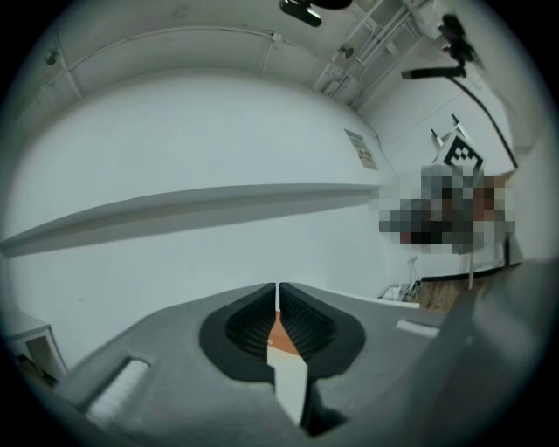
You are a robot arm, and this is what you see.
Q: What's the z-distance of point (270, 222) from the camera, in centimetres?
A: Roughly 80.8 cm from the viewpoint.
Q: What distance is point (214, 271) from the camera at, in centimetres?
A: Roughly 62.8 cm.
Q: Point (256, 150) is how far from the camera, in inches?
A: It's about 27.8 in away.
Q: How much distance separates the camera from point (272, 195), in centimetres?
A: It's about 85.5 cm away.
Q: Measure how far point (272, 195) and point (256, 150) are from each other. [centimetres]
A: Roughly 29.4 cm in a straight line.
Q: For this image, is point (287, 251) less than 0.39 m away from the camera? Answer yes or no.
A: No.
